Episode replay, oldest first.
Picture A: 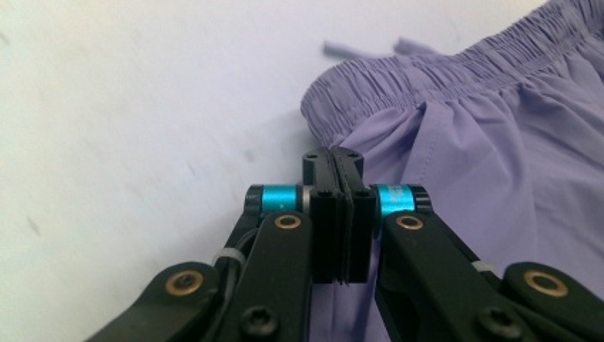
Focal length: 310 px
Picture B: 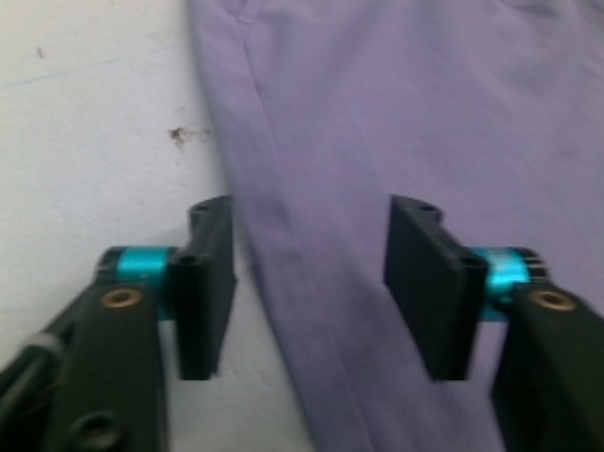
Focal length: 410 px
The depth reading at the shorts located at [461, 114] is 0.160 meters.
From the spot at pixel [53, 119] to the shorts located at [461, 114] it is 0.143 meters.
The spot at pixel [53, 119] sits 0.121 meters from the camera.
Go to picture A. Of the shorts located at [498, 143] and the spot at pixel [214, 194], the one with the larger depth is the shorts located at [498, 143].
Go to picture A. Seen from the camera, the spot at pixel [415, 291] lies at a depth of 0.061 meters.
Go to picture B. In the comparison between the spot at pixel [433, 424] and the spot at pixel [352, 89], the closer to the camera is the spot at pixel [433, 424].
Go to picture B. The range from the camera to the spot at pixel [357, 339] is 0.092 meters.
